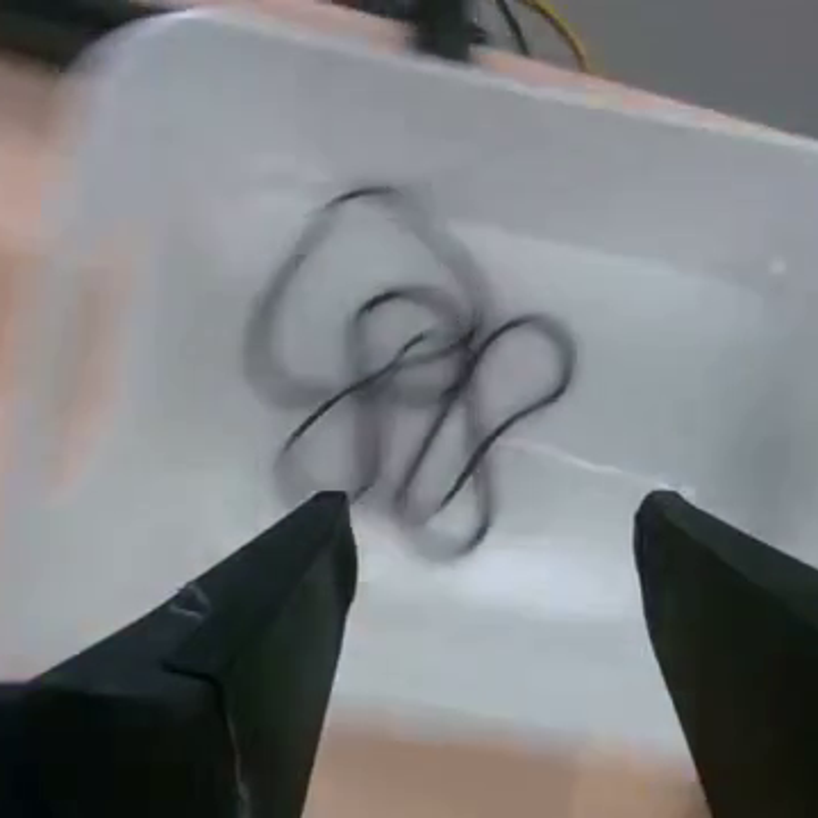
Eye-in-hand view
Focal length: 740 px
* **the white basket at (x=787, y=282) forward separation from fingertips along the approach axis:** 11.7 centimetres.
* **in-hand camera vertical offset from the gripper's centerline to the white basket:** Up 1.5 centimetres.
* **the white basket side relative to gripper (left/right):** Right.
